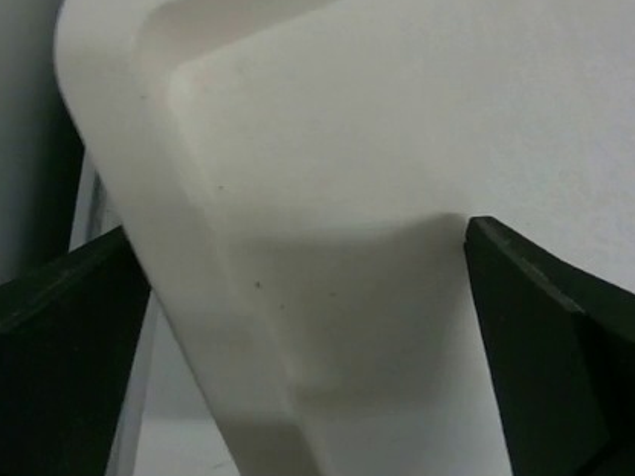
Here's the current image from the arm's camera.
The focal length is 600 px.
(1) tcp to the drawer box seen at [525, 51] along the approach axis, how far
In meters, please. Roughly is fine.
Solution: about 0.04 metres
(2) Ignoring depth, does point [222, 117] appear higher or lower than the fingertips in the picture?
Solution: higher
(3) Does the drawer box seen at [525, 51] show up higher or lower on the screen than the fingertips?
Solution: higher
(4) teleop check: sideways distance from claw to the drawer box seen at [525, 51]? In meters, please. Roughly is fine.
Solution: right: 0.06 metres
